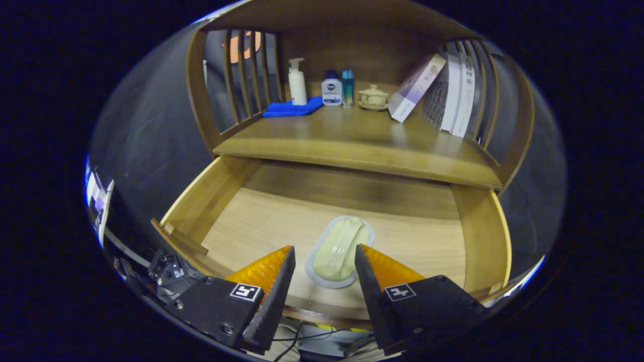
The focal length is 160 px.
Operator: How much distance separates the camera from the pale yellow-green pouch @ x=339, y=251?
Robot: Somewhere near 0.197 m.
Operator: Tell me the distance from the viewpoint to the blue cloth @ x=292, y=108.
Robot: Somewhere near 0.371 m.
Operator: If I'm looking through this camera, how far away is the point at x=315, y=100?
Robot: About 0.433 m from the camera.
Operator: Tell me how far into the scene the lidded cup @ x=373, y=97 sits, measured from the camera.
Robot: I'd say 0.348 m.
